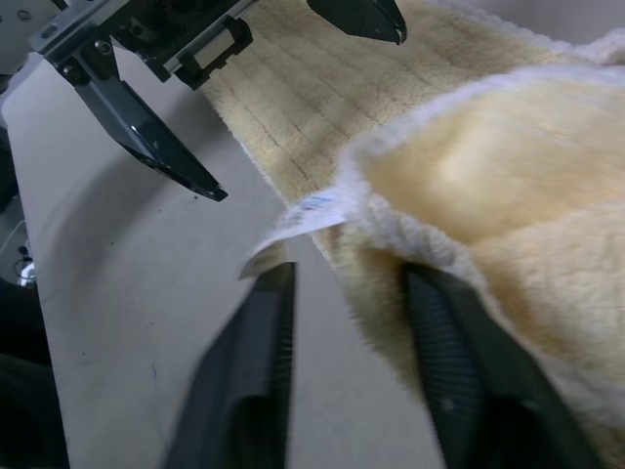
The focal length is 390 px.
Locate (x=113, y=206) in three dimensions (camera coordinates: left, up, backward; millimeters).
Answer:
(126, 18, -248)

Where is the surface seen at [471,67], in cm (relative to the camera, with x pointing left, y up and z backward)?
(-6.7, 6.8, -15.7)

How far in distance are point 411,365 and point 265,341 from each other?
0.133ft

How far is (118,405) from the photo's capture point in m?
0.186

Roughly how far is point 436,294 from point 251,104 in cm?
17.2

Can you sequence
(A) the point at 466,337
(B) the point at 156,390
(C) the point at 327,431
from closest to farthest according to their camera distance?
(A) the point at 466,337 < (C) the point at 327,431 < (B) the point at 156,390

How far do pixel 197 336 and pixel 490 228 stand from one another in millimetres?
137

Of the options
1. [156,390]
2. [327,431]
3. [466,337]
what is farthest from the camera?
[156,390]

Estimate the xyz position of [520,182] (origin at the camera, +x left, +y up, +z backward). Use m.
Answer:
(-0.054, 0.013, -0.097)

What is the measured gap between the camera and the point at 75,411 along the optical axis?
19.6cm

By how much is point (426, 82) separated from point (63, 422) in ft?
0.797

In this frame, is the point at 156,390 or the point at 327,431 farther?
the point at 156,390

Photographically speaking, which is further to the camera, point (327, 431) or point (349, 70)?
point (349, 70)

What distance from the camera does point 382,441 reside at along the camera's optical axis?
124mm

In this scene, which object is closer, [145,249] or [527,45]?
[527,45]

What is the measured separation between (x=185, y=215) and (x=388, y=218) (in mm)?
158

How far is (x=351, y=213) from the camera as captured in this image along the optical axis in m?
0.084

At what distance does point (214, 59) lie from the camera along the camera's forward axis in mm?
156

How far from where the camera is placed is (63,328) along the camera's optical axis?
22.8 cm

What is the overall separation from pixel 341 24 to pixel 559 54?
0.080m

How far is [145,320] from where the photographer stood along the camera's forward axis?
198 millimetres

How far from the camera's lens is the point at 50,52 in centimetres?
12.7

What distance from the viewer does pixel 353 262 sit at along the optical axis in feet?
0.282
